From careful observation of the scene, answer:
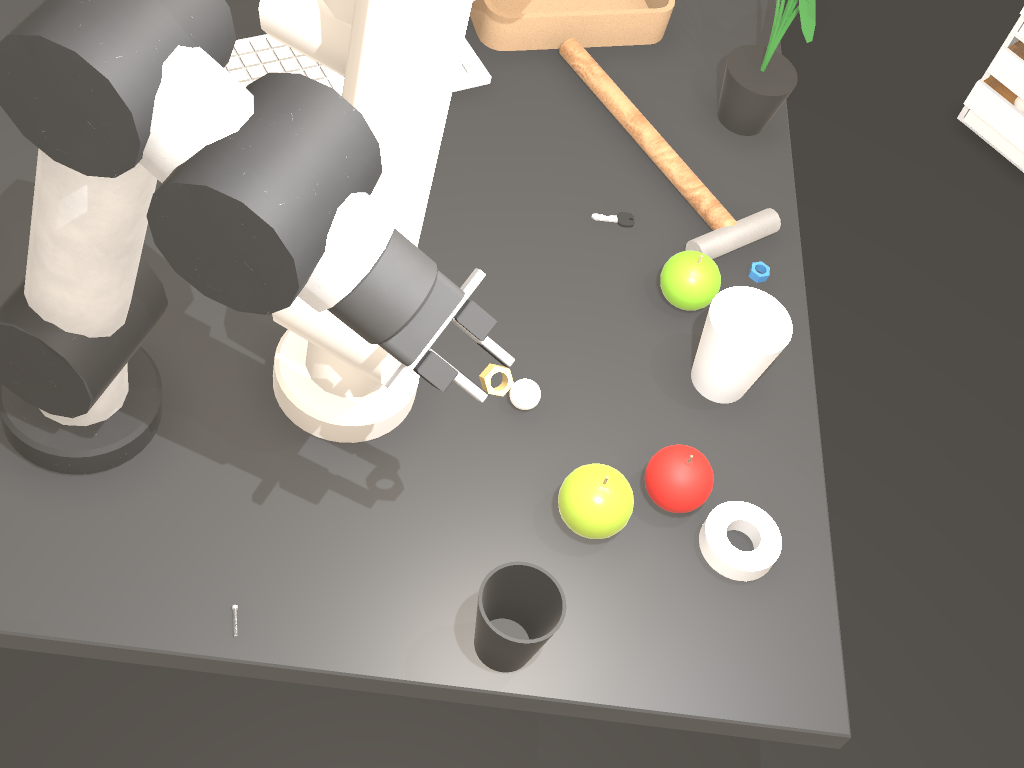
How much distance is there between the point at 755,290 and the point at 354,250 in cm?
56.4

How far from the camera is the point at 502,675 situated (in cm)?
113.8

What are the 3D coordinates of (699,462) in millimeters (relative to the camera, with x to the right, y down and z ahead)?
(166, 70, 1231)

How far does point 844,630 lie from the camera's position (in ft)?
7.65

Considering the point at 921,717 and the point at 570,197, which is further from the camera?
the point at 921,717

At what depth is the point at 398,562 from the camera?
1.18 metres

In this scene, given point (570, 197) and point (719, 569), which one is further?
point (570, 197)

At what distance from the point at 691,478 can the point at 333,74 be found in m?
0.60

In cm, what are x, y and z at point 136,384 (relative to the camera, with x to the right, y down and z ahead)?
(-32.1, 0.0, 118.8)

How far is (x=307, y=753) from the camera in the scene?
2.04 metres

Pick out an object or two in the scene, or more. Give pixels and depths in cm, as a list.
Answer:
- cup (516, 614): 115.7 cm

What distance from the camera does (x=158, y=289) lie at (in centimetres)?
111.2

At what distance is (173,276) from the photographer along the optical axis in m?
1.30

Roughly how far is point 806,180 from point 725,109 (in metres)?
1.45

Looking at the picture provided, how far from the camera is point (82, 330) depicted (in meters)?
1.04

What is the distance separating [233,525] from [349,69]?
0.42 meters

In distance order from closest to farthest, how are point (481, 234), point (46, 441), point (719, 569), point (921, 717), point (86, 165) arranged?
point (86, 165)
point (46, 441)
point (719, 569)
point (481, 234)
point (921, 717)

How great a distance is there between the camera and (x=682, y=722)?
1.16 metres
